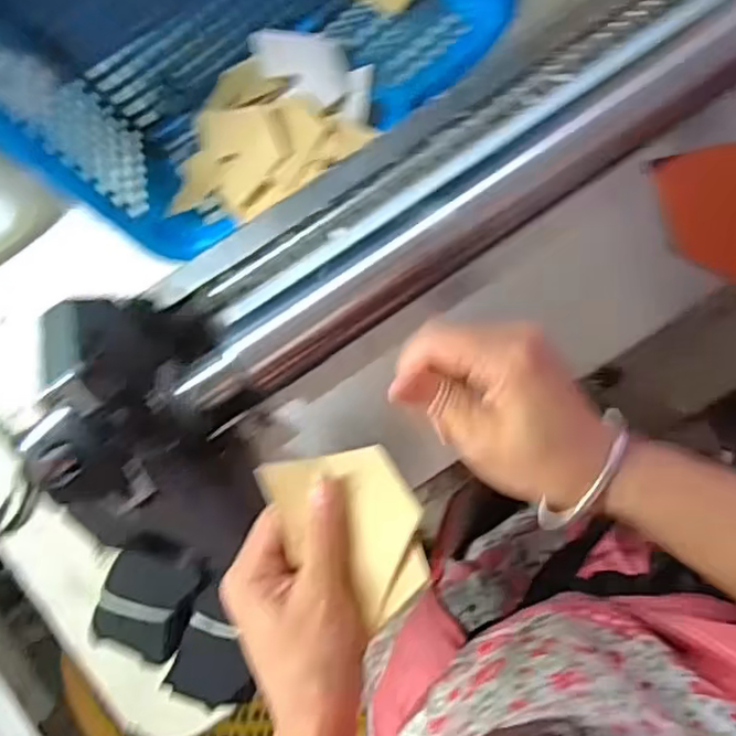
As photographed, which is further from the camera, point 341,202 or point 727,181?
point 341,202

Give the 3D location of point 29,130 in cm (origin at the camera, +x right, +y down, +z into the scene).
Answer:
(-21.8, -15.8, 47.8)

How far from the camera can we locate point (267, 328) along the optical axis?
40.0cm

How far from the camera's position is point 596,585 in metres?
0.409

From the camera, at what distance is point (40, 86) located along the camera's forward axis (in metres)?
0.509

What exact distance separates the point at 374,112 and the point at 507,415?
13.40 inches

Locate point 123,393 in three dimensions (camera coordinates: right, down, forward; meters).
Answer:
(-0.126, 0.011, 0.387)

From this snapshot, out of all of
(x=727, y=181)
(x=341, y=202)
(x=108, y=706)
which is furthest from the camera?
(x=108, y=706)

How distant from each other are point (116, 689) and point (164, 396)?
0.405m

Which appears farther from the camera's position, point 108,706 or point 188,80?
point 108,706

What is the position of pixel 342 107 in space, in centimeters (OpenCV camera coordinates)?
(-1.7, -20.8, 54.2)

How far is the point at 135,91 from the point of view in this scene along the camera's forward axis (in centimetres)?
58.9

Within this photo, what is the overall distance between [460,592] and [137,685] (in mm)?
368

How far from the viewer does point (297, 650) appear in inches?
12.86

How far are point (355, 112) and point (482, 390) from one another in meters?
0.325

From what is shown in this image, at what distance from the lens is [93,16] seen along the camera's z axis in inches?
21.22

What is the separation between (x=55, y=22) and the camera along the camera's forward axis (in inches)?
20.95

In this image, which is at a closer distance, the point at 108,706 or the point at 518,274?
the point at 518,274

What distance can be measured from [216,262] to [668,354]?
385 millimetres

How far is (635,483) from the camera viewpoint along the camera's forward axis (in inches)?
11.86

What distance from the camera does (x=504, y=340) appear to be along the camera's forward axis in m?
0.293

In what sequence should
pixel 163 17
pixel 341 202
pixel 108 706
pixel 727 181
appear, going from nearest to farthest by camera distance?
pixel 727 181, pixel 341 202, pixel 163 17, pixel 108 706

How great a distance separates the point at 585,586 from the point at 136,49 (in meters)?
0.524
